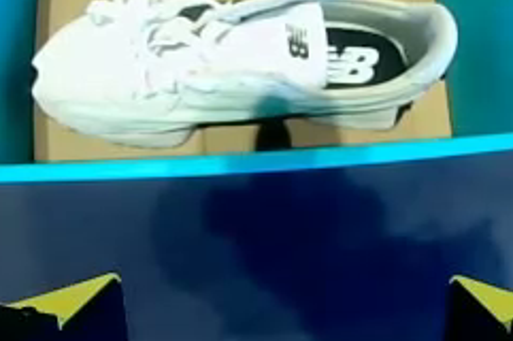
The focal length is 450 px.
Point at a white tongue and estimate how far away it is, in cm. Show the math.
Location: (284, 45)
Opposite edges: (231, 30), (327, 47)
Size in pixels = √((327 - 231)² + (47 - 30)²) = 97 px
True size ≈ 5.8 cm
Distance = focal length · true size / size in pixels = 450 · 5.8 / 97 = 26.9 cm
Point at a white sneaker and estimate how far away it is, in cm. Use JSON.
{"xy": [141, 71], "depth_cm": 26.0}
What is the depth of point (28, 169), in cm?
19.7
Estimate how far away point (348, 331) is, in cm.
35.2
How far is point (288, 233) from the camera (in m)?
0.35
